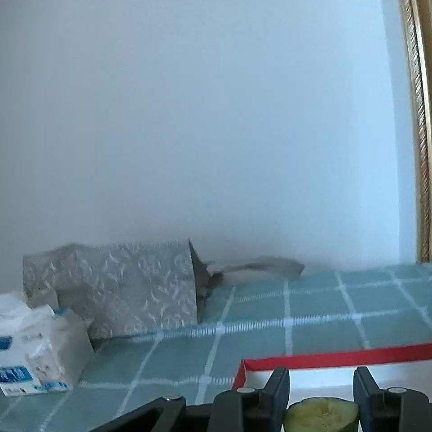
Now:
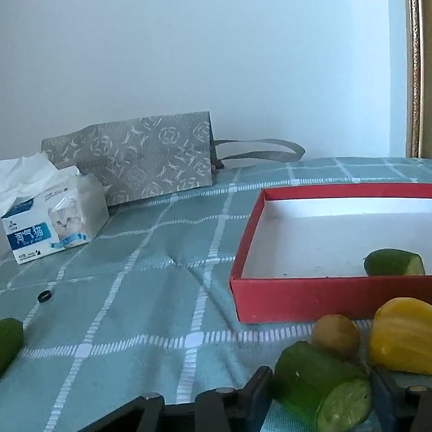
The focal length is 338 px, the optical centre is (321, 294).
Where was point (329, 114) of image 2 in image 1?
[332, 214]
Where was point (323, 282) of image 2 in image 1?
out of view
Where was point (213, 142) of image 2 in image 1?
[201, 266]
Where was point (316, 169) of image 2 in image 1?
[316, 294]
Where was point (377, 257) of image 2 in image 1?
out of view
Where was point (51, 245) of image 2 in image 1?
[34, 387]
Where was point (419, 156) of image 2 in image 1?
[430, 257]
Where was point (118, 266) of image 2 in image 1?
out of view
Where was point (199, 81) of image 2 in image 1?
[192, 180]
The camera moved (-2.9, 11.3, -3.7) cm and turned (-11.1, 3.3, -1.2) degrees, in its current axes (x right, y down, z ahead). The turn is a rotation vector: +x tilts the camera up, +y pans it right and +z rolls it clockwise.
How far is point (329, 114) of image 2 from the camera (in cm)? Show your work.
In image 1: (332, 214)
Lens distortion: too large to triangulate
Depth by eye ≈ 71.9 cm
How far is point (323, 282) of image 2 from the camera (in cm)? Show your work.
In image 1: out of view, so can't triangulate
Depth by eye ≈ 19.4 cm
